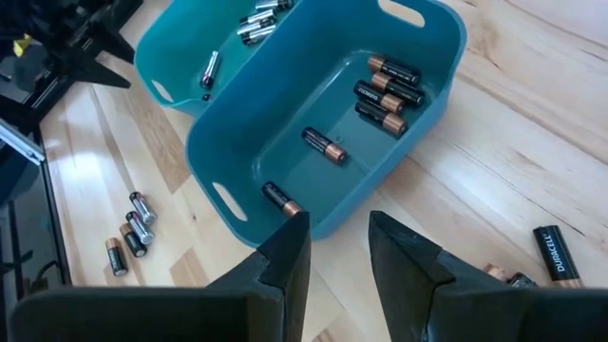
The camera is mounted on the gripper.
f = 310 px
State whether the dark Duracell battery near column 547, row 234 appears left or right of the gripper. The dark Duracell battery near column 547, row 234? right.
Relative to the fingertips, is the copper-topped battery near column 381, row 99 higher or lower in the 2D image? The copper-topped battery near column 381, row 99 is higher in the 2D image.
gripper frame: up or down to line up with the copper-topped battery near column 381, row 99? Move the gripper up.
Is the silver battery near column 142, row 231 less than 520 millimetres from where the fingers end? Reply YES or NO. YES
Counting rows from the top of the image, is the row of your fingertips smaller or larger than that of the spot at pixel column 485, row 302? The row number is smaller for the fingertips.
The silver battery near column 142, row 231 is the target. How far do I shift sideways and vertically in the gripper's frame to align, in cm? You'd move 20.1 centimetres to the left and 12.8 centimetres down.
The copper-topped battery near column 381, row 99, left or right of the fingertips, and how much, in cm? 5.2 centimetres to the right, approximately.
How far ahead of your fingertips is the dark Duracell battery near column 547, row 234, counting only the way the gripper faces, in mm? Around 69 millimetres to go.
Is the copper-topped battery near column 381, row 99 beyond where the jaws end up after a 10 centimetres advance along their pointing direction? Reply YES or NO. YES
